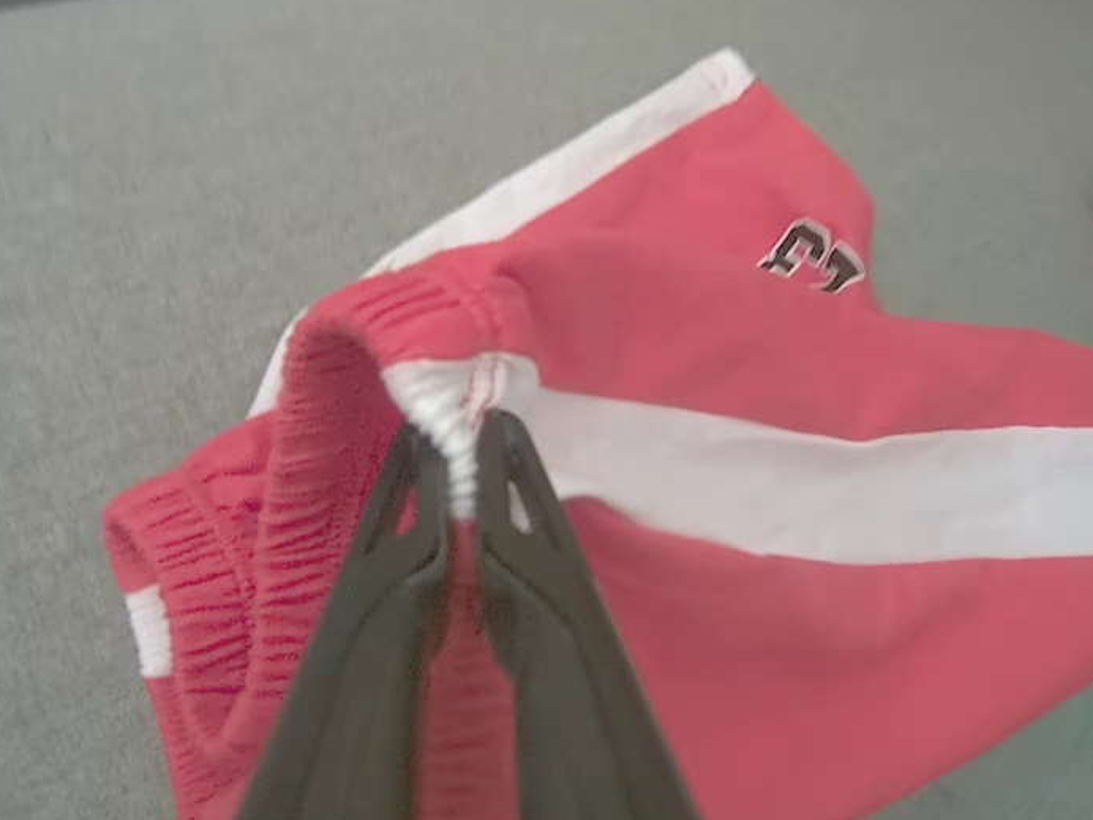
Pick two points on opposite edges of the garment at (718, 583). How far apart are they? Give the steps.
Real size: about 19.5 cm
Edges: (479, 200), (861, 812)
Size in the image = sqrt((861 - 479)^2 + (812 - 200)^2) = 721 px
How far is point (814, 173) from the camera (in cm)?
27.6
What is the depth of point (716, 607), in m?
0.16
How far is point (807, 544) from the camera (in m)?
0.17
